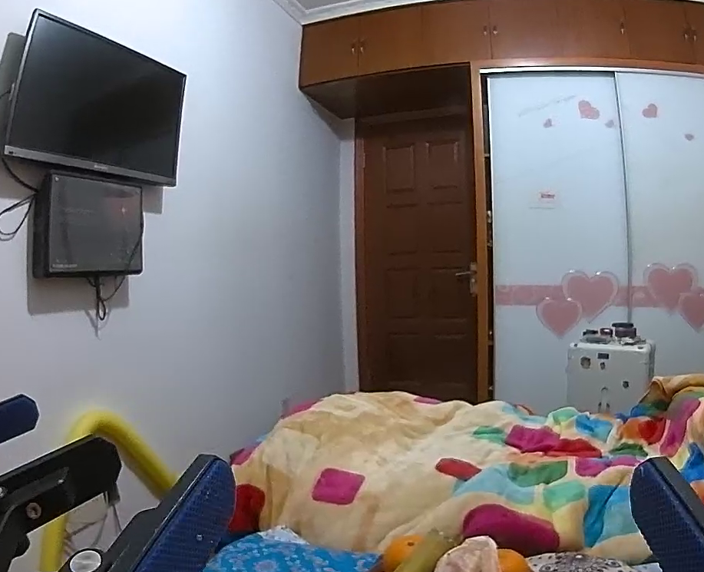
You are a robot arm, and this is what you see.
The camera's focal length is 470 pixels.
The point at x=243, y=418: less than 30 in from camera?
Nope.
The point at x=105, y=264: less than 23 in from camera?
Nope.
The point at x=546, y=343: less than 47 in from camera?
Nope.
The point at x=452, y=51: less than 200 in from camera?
Yep.
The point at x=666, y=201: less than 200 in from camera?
Yep.
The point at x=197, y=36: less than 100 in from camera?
Yep.
